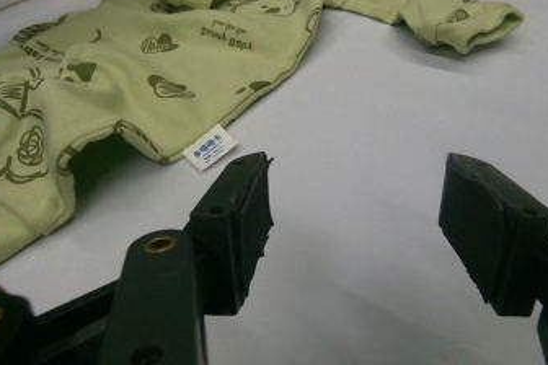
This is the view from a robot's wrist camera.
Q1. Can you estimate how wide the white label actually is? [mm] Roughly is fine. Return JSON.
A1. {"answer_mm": 25}

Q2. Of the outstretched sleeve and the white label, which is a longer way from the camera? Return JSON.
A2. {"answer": "outstretched sleeve"}

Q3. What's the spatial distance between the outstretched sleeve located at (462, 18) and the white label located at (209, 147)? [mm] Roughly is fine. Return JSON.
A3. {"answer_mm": 185}

